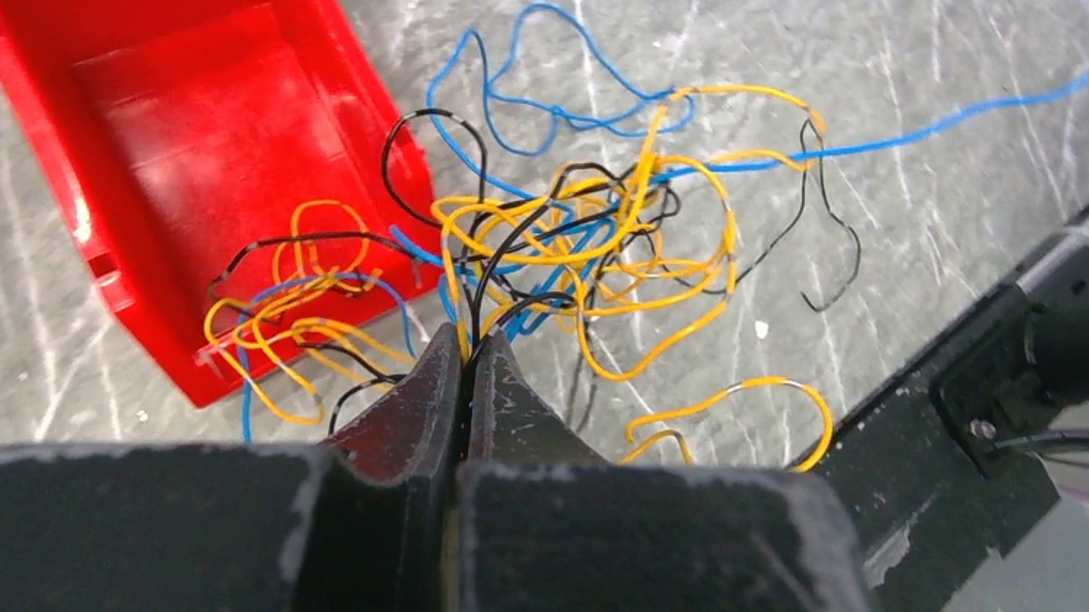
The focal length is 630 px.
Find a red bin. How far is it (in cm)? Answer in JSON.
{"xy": [180, 131], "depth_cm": 29.6}
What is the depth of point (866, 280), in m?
0.397
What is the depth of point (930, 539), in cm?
37.1
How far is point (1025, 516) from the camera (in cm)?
39.5
